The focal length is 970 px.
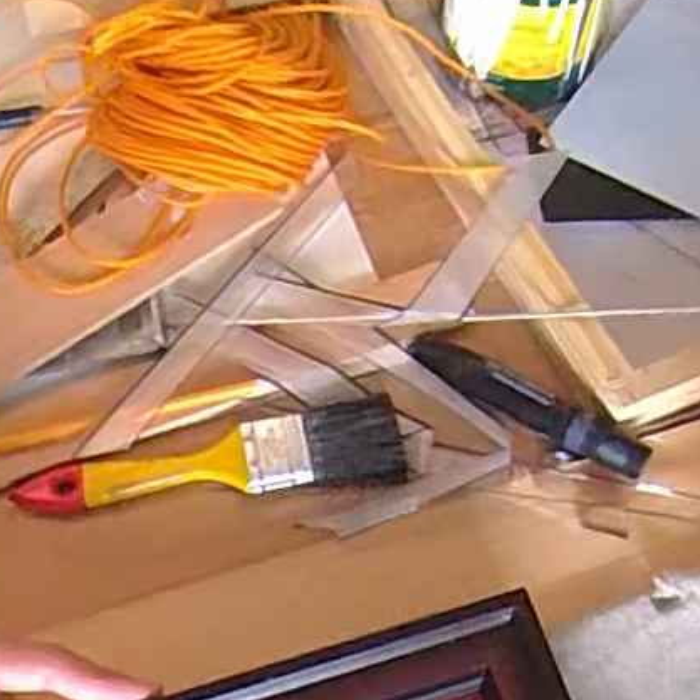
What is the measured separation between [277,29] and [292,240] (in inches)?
5.47

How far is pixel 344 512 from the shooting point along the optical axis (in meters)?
0.492

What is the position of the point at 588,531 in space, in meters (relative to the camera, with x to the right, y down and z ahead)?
(0.118, 0.090, 0.486)

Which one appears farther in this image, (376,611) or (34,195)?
(34,195)

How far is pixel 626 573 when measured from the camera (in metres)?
0.474

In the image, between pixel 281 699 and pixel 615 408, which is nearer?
pixel 281 699

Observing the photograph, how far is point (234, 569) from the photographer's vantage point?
1.573 feet

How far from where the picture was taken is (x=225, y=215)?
21.73 inches

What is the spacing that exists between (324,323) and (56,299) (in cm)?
14.9

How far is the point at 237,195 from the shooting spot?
1.807 feet

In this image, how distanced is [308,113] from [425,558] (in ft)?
0.889

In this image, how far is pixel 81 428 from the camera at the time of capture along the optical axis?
511 millimetres

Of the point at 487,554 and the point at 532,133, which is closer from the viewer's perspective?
the point at 487,554

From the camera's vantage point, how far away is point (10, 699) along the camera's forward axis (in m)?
0.420

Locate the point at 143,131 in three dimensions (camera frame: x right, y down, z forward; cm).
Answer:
(-12.2, -12.9, 57.2)

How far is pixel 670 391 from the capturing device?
0.500m

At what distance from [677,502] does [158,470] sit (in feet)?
0.857

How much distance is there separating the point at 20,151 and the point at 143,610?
0.301m

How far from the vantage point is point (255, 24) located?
59.8 centimetres

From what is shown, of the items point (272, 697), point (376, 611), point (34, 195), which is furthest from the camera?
point (34, 195)

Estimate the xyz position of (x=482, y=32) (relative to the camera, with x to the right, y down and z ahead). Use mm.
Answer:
(83, -199, 605)

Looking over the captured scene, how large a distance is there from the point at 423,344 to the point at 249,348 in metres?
0.096

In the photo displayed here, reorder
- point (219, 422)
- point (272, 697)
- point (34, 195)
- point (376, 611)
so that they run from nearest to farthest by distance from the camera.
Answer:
1. point (272, 697)
2. point (376, 611)
3. point (219, 422)
4. point (34, 195)
